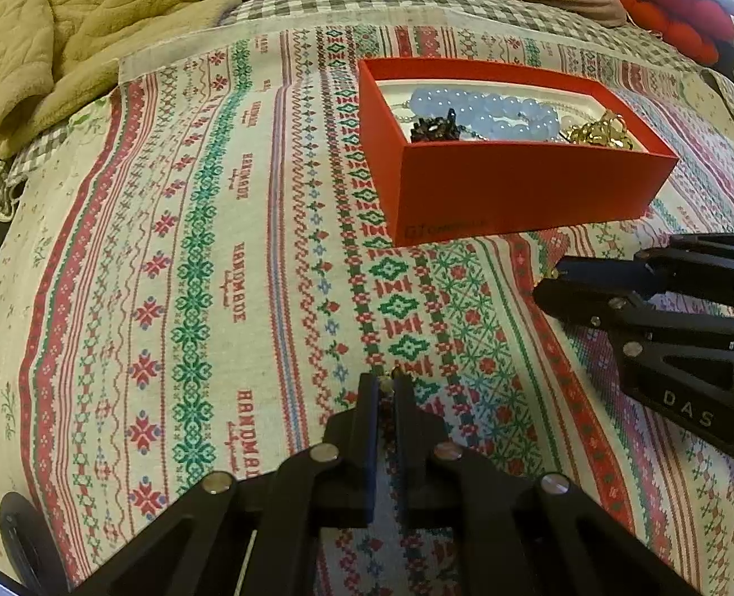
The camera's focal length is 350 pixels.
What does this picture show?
Black gripper jaws are seen over a patterned cloth, near an open red-orange box holding light blue beads and some dark and gold-coloured items.
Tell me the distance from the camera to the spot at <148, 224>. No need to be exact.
17 centimetres.
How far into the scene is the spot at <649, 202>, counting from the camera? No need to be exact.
16 centimetres.
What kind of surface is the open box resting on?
A cloth with colourful patterned stripes
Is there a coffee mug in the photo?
No, there isn't one.
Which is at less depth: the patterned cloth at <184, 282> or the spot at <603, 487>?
The spot at <603, 487>.
